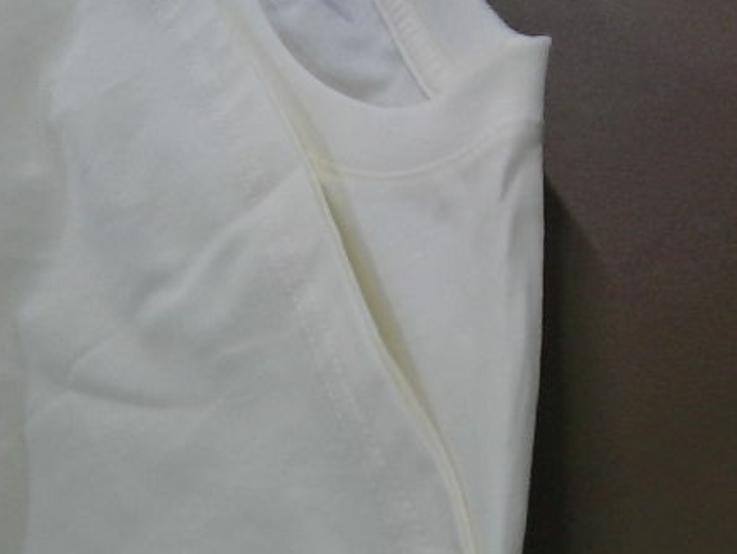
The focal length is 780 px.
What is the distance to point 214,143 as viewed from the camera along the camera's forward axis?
0.834 feet

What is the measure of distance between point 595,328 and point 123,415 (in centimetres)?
15.1

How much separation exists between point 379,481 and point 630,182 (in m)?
0.114

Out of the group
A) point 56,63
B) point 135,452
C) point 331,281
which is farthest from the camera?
point 56,63

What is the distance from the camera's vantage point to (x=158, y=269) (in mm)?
254

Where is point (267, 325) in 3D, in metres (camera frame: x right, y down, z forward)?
(-0.030, 0.015, 0.241)

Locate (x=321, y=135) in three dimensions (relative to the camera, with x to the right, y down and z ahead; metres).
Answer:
(-0.015, -0.044, 0.246)

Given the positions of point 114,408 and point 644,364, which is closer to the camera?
point 644,364

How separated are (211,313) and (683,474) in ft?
0.485

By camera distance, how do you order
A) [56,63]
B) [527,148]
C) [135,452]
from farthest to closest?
[56,63] > [135,452] > [527,148]

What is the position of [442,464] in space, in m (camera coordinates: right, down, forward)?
(0.019, 0.048, 0.203)

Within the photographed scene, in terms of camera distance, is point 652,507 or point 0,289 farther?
point 0,289

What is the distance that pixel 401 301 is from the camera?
225mm

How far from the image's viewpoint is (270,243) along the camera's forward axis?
0.243 m

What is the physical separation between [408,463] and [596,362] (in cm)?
6.3

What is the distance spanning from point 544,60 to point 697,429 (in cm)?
11.5

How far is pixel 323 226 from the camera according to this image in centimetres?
23.9

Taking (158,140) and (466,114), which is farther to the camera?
(158,140)

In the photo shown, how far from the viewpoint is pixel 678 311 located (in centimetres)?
22.3

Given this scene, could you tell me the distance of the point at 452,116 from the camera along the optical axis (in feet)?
0.759

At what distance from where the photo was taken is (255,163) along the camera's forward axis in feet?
0.819

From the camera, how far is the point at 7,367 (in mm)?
273

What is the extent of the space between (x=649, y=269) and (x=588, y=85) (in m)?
0.059
